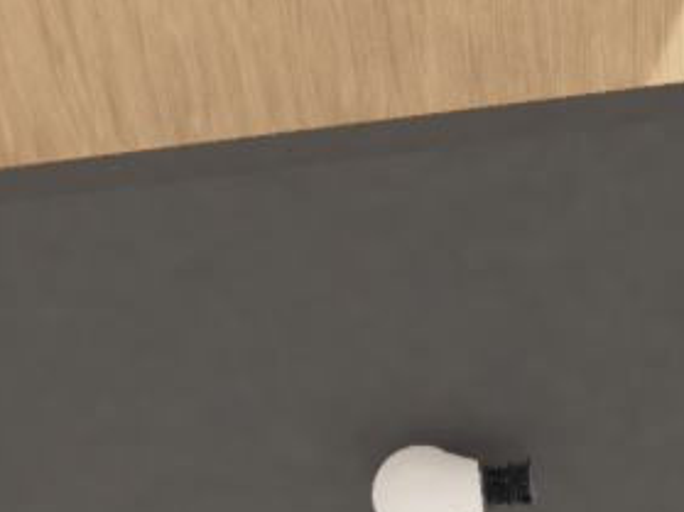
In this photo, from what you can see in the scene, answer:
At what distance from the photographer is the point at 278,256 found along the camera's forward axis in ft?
0.80

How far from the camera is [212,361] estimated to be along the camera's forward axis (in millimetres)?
257

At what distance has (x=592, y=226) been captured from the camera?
0.772 feet

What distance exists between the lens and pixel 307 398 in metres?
0.26

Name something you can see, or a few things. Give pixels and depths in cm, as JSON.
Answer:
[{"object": "bulb", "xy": [444, 491], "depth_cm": 24.2}]

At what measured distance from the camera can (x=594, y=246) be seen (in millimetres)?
237
